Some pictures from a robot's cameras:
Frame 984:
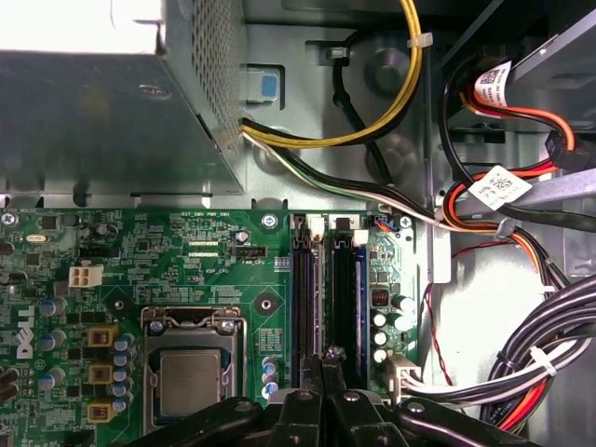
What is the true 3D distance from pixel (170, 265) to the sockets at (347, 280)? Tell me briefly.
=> Best guess: 9.1 centimeters.
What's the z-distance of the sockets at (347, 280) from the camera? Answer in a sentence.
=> The sockets at (347, 280) sit about 18.2 centimeters away.
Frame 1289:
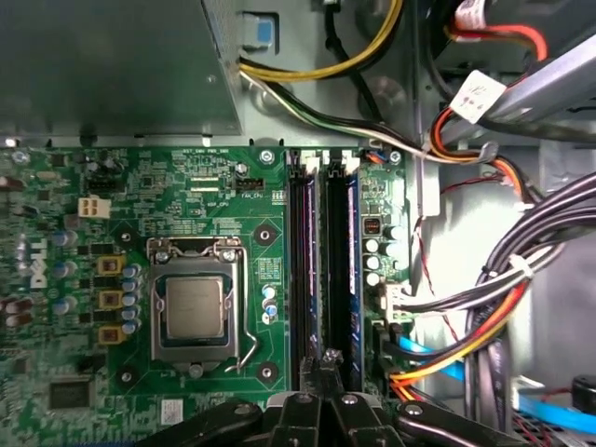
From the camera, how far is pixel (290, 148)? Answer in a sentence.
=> I'd estimate 20.5 centimeters.
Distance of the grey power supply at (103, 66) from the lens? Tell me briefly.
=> Roughly 12.7 centimeters from the viewpoint.
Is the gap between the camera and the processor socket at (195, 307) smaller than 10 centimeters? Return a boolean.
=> False
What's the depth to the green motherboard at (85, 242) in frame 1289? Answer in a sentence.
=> The camera is 19.8 centimeters from the green motherboard at (85, 242) in frame 1289.
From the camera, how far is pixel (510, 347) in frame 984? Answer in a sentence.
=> The depth is 15.7 centimeters.
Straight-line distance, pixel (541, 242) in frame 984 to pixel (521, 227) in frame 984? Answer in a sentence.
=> That's roughly 1.2 centimeters.
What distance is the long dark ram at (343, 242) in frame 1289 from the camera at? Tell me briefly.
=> Roughly 19.5 centimeters from the viewpoint.
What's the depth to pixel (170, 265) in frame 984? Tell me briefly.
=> 19.1 centimeters or so.
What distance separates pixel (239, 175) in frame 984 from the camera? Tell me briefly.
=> Looks like 17.0 centimeters.
